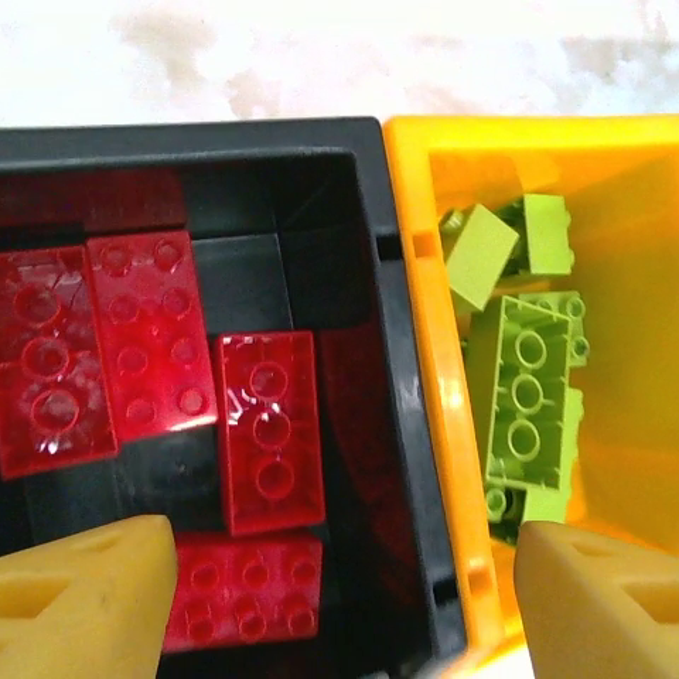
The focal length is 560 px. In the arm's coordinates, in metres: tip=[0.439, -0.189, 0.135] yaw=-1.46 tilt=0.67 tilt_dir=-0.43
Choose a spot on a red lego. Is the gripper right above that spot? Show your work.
Red lego: pixel (31, 296)
Going straight down, the gripper lands at: (237, 477)
Error right in the image: about -0.062 m
Error up in the image: about 0.054 m
Image right, in the arm's axes = (cos(yaw), sin(yaw)) = (cos(-1.46), sin(-1.46)) = (0.111, -0.994)
Image up, in the arm's axes = (-sin(yaw), cos(yaw)) = (0.994, 0.111)
Move = error right * image right + error up * image up = -0.062 * (0.111, -0.994) + 0.054 * (0.994, 0.111) = (0.047, 0.068) m
Goal = tip + move = (0.439, -0.189) + (0.047, 0.068) = (0.486, -0.121) m
Distance to move = sqrt(0.047^2 + 0.068^2) = 0.083 m
Lined up (within 0.02 m)? 0.083 >= 0.02, so no
